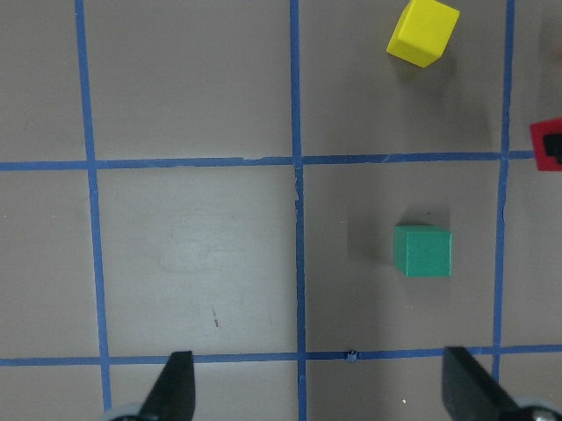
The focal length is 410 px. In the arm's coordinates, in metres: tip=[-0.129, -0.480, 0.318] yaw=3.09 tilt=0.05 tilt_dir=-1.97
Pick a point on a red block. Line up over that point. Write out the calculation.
Red block: at (547, 146)
Spot straight below the gripper: (291, 243)
Gap right in the image ≈ 0.246 m
Gap up in the image ≈ 0.102 m
Image right, in the arm's axes = (cos(yaw), sin(yaw)) = (cos(3.09), sin(3.09)) = (-0.999, 0.052)
Image up, in the arm's axes = (-sin(yaw), cos(yaw)) = (-0.052, -0.999)
Move = gap right × image right + gap up × image up = 0.246 × (-0.999, 0.052) + 0.102 × (-0.052, -0.999) = (-0.251, -0.089) m
Target = tip + move = (-0.129, -0.480) + (-0.251, -0.089) = (-0.380, -0.569) m
Distance to move = √((-0.251)² + (-0.089)²) = 0.266 m
Already lined up (within 0.02 m)? 0.266 ≥ 0.02, so no
